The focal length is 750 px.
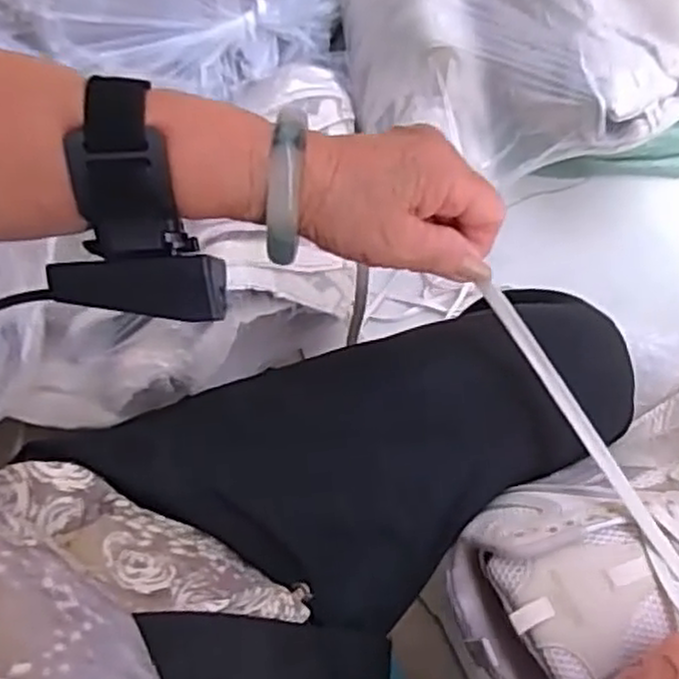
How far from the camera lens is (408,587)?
405mm

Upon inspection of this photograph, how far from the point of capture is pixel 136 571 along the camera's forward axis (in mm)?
306

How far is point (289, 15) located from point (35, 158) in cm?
64.9

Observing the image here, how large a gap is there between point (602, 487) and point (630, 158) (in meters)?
0.626

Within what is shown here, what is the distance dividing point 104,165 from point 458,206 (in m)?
0.147

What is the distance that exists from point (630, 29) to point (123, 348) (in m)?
0.599

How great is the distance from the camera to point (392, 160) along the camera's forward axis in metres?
0.331

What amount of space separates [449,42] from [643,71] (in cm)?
20.2

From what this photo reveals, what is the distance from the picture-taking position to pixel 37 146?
12.14 inches

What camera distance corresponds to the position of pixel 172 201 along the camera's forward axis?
327mm

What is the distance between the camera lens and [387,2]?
33.98 inches

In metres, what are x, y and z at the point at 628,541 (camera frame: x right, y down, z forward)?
(0.148, 0.103, 0.352)

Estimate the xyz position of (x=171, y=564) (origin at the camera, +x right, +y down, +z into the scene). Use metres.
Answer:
(-0.068, 0.096, 0.316)

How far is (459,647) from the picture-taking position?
737mm

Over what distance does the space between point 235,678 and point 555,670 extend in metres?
0.149

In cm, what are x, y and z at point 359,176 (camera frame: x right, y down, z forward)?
(1.1, -6.7, 32.7)

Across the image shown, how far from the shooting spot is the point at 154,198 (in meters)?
0.326

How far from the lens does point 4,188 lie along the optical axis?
309 millimetres
